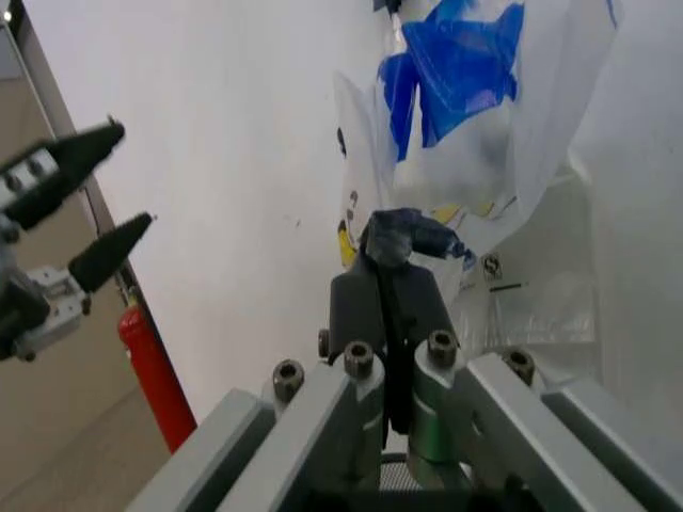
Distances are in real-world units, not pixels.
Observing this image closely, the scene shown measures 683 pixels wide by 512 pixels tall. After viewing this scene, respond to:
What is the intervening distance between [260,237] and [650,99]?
48.9 centimetres

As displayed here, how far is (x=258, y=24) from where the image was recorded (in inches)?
18.09

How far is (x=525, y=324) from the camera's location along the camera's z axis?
0.361 m

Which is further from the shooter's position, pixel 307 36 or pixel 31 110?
pixel 31 110

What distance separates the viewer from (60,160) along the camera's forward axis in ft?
0.574

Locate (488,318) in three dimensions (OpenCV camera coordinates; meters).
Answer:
(0.162, 0.048, 0.371)

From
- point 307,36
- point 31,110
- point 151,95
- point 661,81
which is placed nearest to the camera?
point 661,81

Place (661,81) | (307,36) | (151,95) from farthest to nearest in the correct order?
(151,95) → (307,36) → (661,81)

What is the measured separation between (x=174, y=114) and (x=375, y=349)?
2.023 feet

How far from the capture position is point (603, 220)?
0.322 metres

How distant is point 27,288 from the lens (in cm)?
21.0

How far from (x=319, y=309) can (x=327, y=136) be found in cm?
20.7

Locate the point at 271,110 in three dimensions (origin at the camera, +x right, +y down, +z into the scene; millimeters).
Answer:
(-93, -157, 491)

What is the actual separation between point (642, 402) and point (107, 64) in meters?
0.895

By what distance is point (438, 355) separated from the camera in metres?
0.087

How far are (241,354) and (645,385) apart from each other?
2.037ft

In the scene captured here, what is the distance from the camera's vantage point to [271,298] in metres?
0.603

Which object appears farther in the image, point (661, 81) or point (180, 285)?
point (180, 285)

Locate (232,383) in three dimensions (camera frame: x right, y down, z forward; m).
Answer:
(-0.229, 0.204, 0.751)

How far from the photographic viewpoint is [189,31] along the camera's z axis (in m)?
0.525

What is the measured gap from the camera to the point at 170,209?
2.256 ft

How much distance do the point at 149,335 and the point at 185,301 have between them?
203 millimetres

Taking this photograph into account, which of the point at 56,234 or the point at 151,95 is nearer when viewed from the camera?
the point at 151,95
